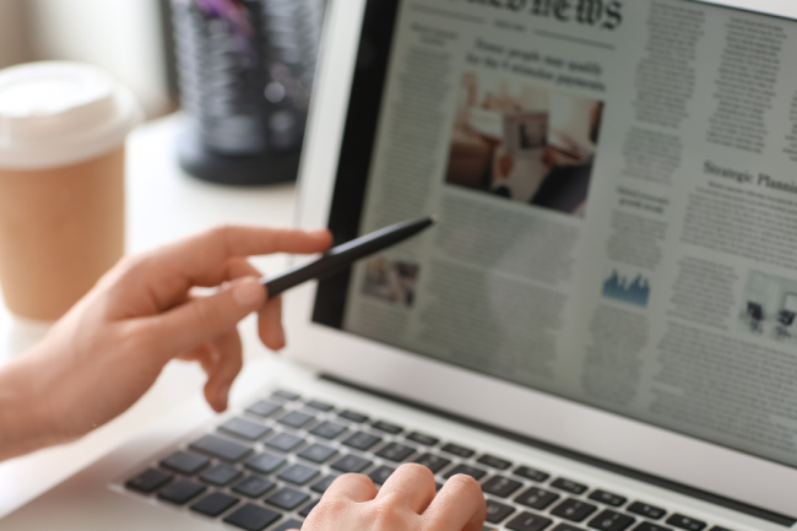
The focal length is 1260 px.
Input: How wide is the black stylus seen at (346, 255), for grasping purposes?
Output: 0.4 inches
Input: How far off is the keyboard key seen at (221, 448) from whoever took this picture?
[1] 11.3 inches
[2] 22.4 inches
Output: [2] 22.4 inches
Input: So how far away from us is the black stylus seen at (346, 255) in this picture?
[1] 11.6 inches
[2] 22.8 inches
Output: [2] 22.8 inches
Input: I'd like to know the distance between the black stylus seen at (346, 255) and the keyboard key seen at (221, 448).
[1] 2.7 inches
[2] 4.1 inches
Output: [2] 4.1 inches
